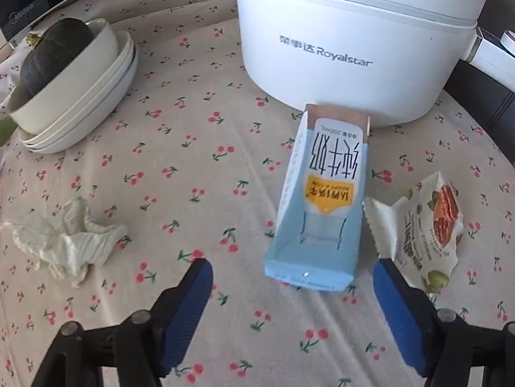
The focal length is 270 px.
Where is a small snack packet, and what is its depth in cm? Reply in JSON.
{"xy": [417, 231], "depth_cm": 17.0}
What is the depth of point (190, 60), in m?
0.267
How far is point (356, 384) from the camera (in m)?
0.126
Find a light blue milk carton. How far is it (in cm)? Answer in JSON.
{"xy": [314, 251], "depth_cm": 13.0}
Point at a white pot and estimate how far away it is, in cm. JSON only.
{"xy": [384, 0], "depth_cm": 11.7}
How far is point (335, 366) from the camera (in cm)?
13.2
